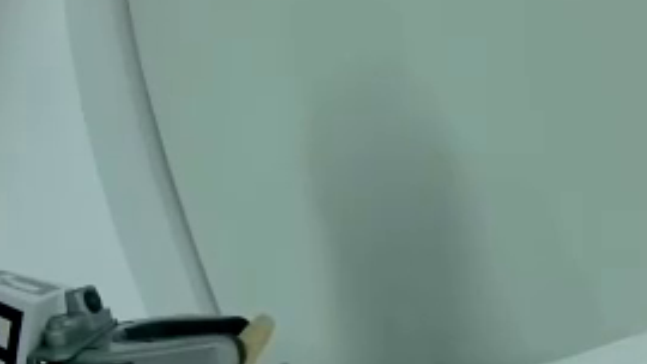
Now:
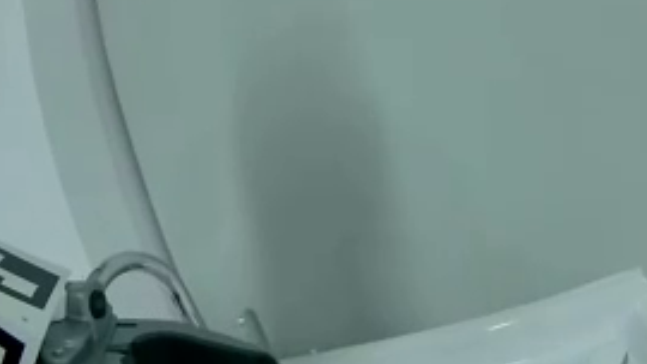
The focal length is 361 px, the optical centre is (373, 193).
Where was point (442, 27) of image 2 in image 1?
[457, 82]
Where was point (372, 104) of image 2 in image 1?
[392, 156]
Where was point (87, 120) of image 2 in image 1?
[135, 162]
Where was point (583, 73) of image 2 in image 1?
[598, 124]
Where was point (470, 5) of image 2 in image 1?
[485, 60]
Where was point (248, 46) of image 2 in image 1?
[278, 98]
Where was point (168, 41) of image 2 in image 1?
[206, 91]
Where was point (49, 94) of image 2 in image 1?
[99, 140]
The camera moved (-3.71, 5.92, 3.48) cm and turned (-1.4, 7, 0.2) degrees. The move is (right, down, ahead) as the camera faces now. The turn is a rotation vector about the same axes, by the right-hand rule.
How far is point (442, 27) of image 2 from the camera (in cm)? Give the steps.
Same point in image 1: (457, 82)
Lens distortion: too large to triangulate
Depth ≈ 47.7 cm
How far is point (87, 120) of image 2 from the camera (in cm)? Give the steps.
Same point in image 1: (135, 162)
Lens distortion: too large to triangulate
Depth ≈ 57.4 cm
